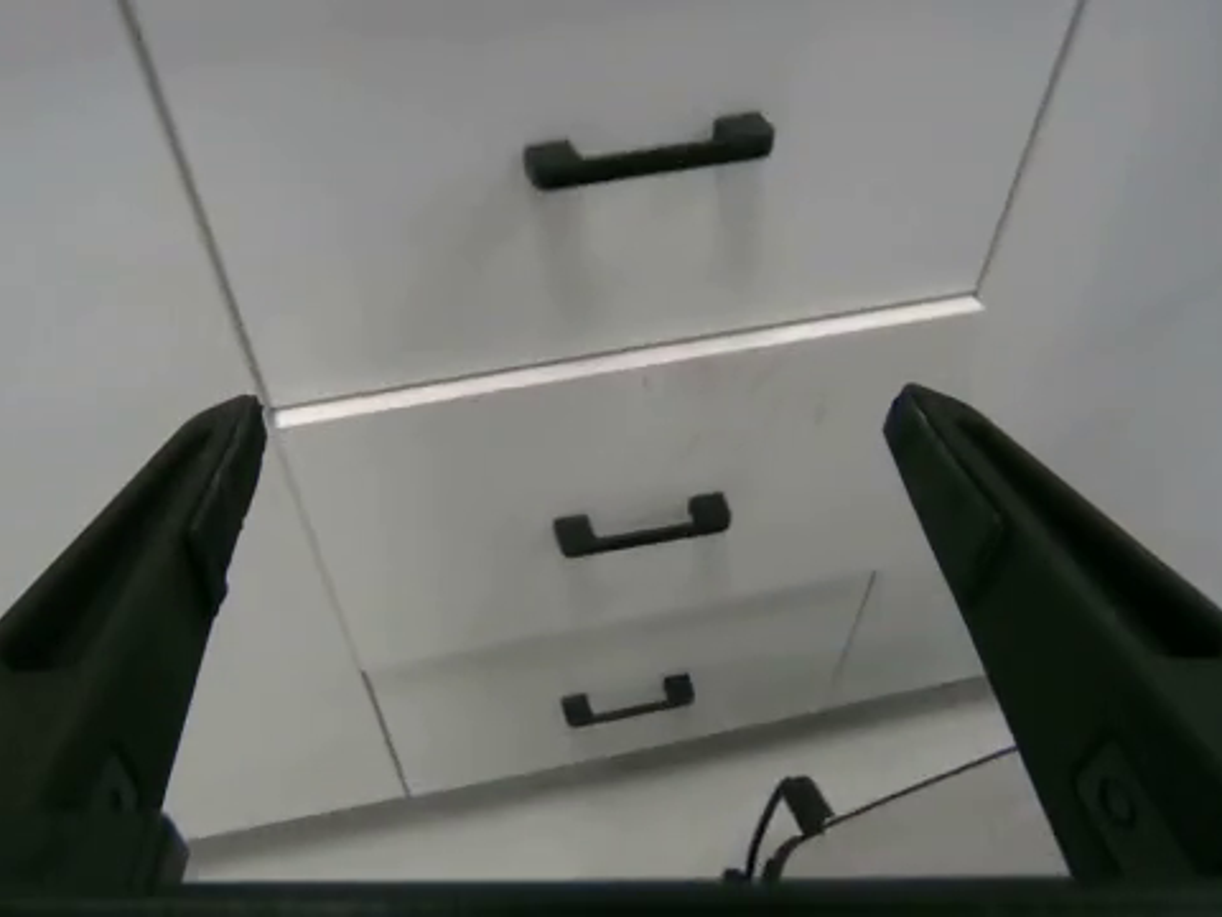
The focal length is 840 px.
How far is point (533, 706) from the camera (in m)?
0.62
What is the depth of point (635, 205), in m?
0.37
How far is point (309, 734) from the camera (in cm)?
58.0
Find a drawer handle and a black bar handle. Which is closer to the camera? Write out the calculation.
Drawer handle: pixel (742, 131), depth ~ 34.2 cm
Black bar handle: pixel (681, 686), depth ~ 63.4 cm
Comparison: 34.2 < 63.4
Closer to the camera: drawer handle
